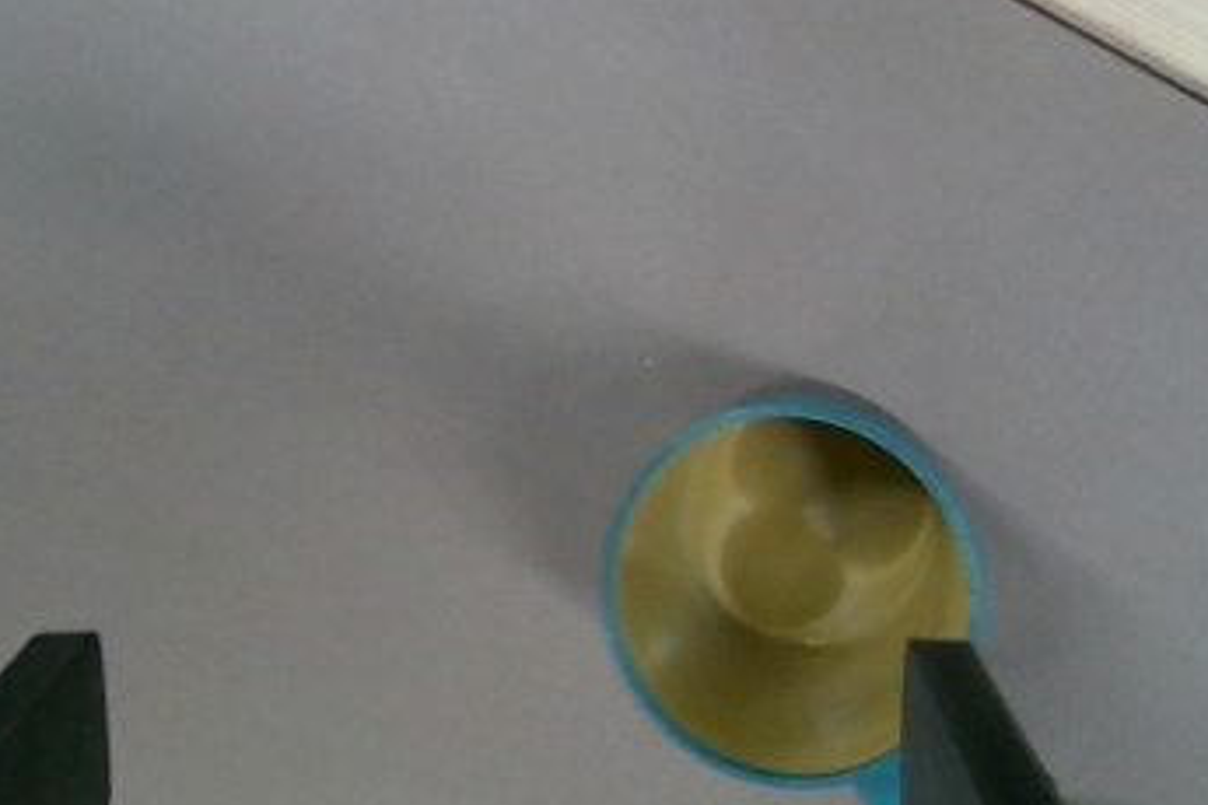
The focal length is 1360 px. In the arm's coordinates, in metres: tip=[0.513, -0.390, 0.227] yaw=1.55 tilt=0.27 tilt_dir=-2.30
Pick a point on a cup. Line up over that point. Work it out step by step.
Cup: pixel (793, 540)
Where the gripper would land: (719, 487)
Gap right in the picture ≈ 0.020 m
Gap up in the picture ≈ -0.015 m
Picture right, in the arm's axes = (cos(yaw), sin(yaw)) = (cos(1.55), sin(1.55)) = (0.021, 1.000)
Picture up, in the arm's axes = (-sin(yaw), cos(yaw)) = (-1.000, 0.021)
Move = gap right × picture right + gap up × picture up = 0.020 × (0.021, 1.000) + (-0.015) × (-1.000, 0.021) = (0.015, 0.020) m
New position = tip + move = (0.513, -0.390) + (0.015, 0.020) = (0.528, -0.370) m
Length of the move = √(0.015² + 0.020²) = 0.025 m
Lined up before moving (within 0.02 m)? 0.025 ≥ 0.02, so no
